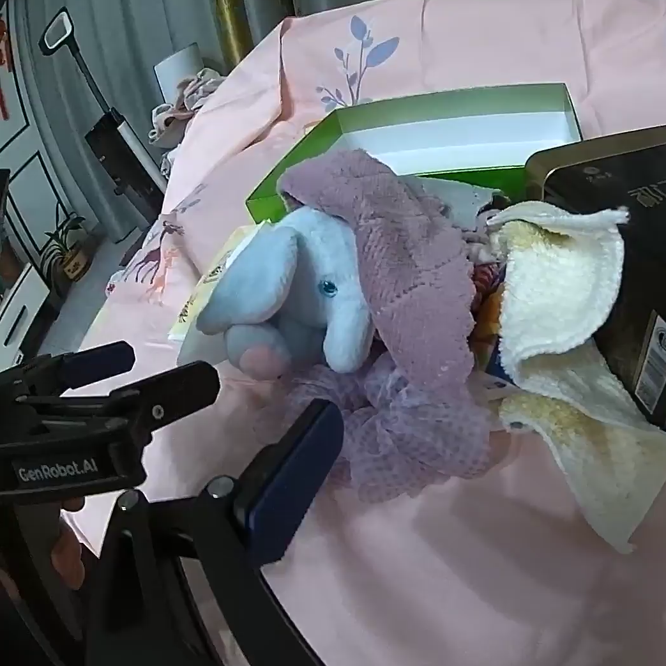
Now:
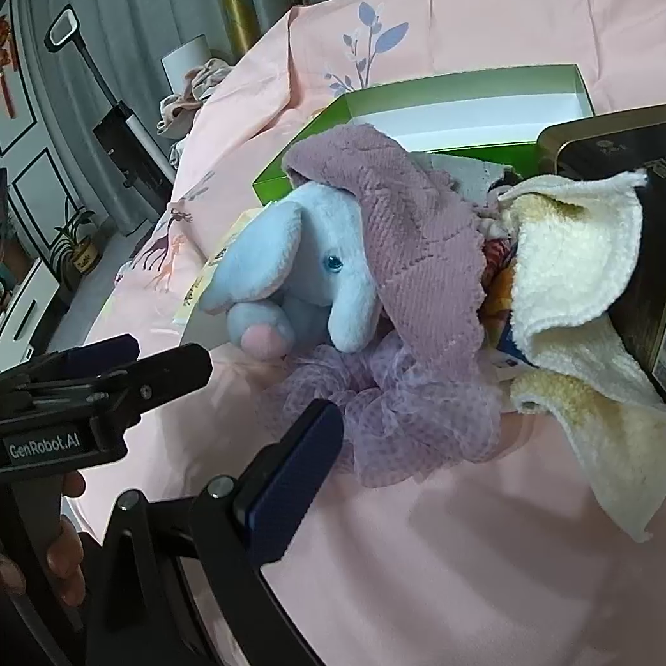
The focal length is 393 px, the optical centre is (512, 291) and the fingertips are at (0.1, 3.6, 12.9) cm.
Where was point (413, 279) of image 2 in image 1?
[407, 307]
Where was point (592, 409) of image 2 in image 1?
[577, 429]
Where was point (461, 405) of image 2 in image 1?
[453, 425]
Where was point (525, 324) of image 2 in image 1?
[513, 352]
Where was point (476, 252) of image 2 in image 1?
[466, 281]
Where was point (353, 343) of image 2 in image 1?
[348, 363]
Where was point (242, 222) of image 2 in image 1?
[237, 240]
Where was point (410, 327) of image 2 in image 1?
[405, 353]
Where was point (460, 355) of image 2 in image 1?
[453, 380]
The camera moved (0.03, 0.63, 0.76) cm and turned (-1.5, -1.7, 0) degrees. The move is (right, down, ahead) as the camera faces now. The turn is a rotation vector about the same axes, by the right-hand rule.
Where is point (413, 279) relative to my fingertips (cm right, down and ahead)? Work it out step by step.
Same point in image 1: (407, 307)
Lens distortion: small
Without the rotation = (407, 307) rotated by (1.5, 1.7, 0) degrees = (419, 297)
Shift in y = 297 - 279 = 18 px
Pixels from centre = 297 - 291 = 6 px
Depth = (focal length · move down - pixels from centre · move ahead) / shift = (393 · 0.63 - 6 · 0.76) / 18 = (247.59 - 4.56) / 18 = 243.03 / 18 = 13.5 cm
Right of the camera = (x - centre x) · depth / focal length = (413 - 512) · 13.5 / 393 = -3.4 cm
Down from the camera = (y - centre y) · depth / focal length = (279 - 291) · 13.5 / 393 = -0.4 cm
From the fingertips = (right, down, depth) - fingertips = (-3.4, -0.4, 13.5) - (0.1, 3.6, 12.9) = (-3.5, -4.0, 0.6) cm
Between the fingers? no
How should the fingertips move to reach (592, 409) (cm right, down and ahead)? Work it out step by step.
Same point in image 1: (577, 429)
Lens distortion: small
Without the rotation = (577, 429) rotated by (1.5, 1.7, 0) degrees = (588, 418)
Shift in y = 418 - 409 = 9 px, too small to triangulate
Depth ≈ 14.4 cm
Right of the camera ≈ 3.1 cm
Down from the camera ≈ 4.6 cm
From the fingertips = (right, down, depth) - fingertips = (3.1, 4.6, 14.4) - (0.1, 3.6, 12.9) = (3.0, 1.0, 1.5) cm
Between the fingers? maybe
